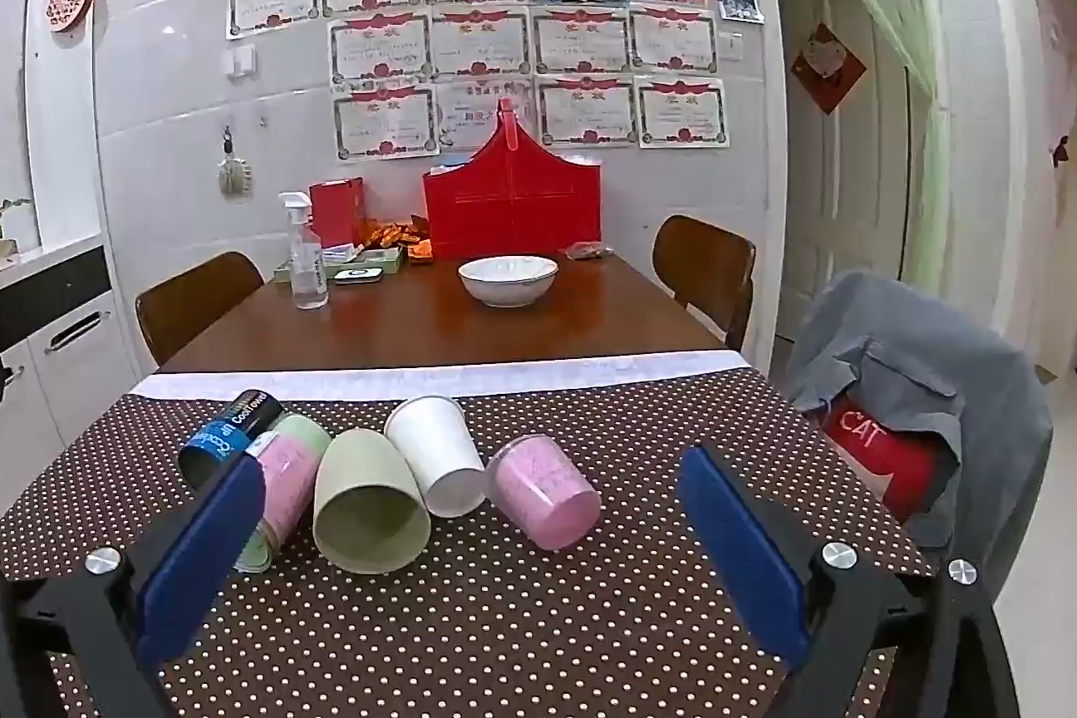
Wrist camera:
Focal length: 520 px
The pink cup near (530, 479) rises 6.1 centimetres from the table.
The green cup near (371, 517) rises 7.8 centimetres from the table.
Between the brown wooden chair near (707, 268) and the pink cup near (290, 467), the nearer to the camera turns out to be the pink cup.
